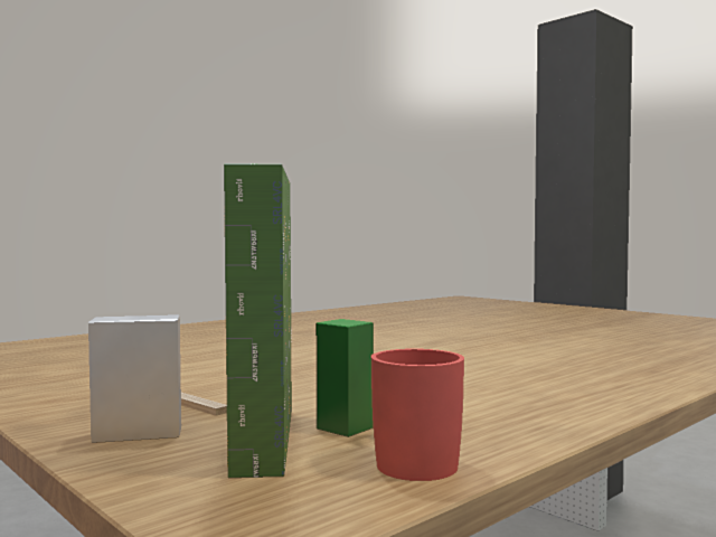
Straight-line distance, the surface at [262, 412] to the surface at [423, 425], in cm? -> 13
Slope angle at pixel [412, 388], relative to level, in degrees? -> 89
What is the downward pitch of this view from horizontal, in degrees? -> 3
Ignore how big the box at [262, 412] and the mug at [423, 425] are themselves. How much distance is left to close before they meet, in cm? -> 7
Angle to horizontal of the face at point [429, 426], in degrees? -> 88
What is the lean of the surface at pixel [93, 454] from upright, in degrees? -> 90
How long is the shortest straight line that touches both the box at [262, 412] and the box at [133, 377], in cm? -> 6
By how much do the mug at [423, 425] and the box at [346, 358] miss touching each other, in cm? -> 3
